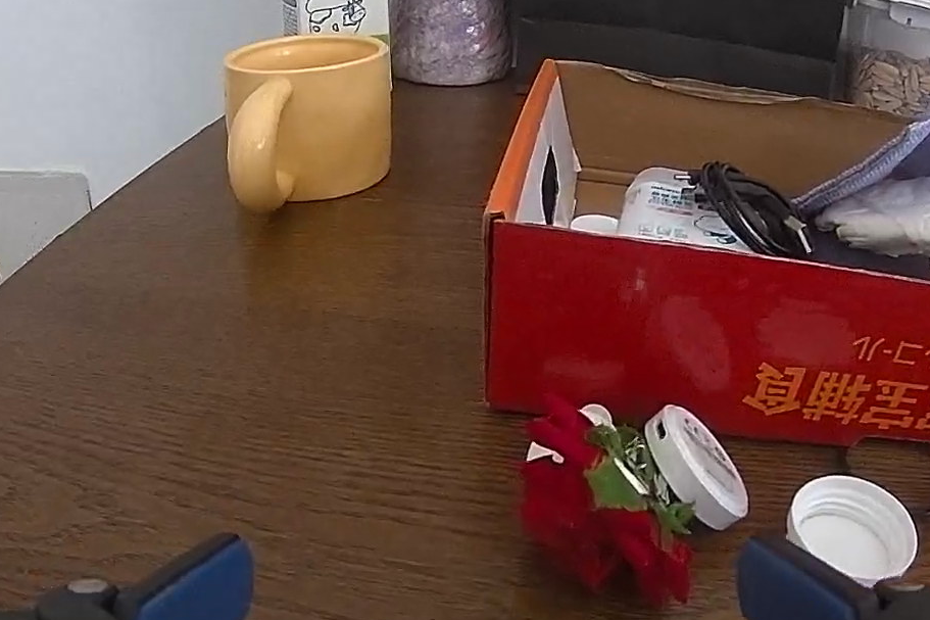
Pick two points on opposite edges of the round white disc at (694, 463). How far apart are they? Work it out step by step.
Actual size ~ 3.9 cm
Edges: (662, 410), (731, 524)
Size in the image = sqrt((731 - 662)**2 + (524 - 410)**2) = 133 px
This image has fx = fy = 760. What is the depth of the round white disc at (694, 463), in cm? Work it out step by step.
Depth = focal length * actual size / size in the image = 760 * 3.9 / 133 = 22.3 cm
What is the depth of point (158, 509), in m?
0.22
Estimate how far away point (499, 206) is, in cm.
22.9
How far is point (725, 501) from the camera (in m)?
0.20
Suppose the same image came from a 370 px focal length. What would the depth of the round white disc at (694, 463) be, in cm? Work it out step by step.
Depth = focal length * actual size / size in the image = 370 * 3.9 / 133 = 10.8 cm
